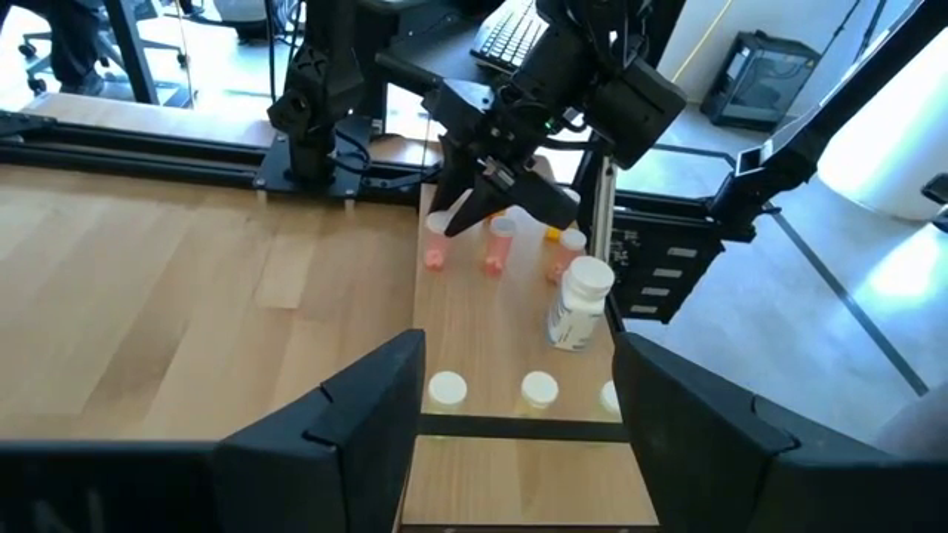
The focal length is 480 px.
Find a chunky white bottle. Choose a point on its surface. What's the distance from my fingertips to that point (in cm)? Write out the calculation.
Where the fingertips would meet: pixel (522, 355), depth: about 11.0 cm
Chunky white bottle: pixel (581, 304), depth: about 41.5 cm
Ahead = object depth - fingertip depth = 41.5 - 11.0 = 30.5 cm
Right of the fingertips: about 7.9 cm
Down from the fingertips: about 1.0 cm
Total distance = sqrt(ahead^2 + right^2 + down^2) = sqrt(30.5^2 + 7.9^2 + 1.0^2) = 31.5 cm
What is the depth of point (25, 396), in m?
0.385
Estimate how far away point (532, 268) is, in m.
0.531
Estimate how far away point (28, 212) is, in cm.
51.7
